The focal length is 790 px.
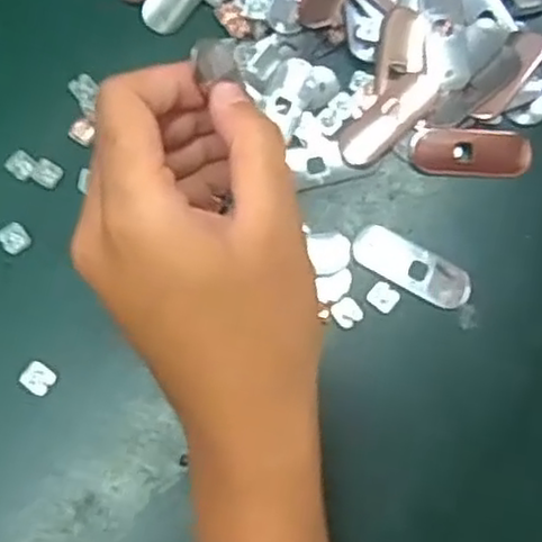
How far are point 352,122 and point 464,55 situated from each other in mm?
57

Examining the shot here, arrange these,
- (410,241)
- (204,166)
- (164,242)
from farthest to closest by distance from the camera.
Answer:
1. (410,241)
2. (204,166)
3. (164,242)

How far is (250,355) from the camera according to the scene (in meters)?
0.237

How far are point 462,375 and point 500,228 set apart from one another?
0.207 ft

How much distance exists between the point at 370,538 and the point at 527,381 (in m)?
0.083

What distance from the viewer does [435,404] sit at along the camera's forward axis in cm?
30.3

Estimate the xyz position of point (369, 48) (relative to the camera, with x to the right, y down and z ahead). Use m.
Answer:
(0.043, -0.096, 0.333)

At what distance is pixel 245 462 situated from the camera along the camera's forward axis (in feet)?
0.782

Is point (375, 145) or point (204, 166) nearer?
point (204, 166)

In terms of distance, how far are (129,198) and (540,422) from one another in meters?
0.177

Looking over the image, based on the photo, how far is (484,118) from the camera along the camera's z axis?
12.88 inches

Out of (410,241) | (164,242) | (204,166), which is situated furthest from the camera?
(410,241)

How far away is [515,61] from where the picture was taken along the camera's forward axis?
332 millimetres

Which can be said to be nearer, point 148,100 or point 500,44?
point 148,100

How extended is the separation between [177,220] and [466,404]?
13.9cm

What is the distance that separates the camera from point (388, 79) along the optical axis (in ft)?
1.087

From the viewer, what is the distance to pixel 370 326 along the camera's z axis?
313 millimetres

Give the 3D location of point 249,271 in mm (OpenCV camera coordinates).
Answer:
(-6, 0, 238)

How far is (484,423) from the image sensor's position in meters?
0.300

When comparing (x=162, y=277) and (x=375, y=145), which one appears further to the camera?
(x=375, y=145)

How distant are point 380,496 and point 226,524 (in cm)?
7.5

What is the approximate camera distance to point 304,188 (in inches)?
12.84

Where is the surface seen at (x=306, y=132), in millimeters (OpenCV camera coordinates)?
(15, -59, 330)
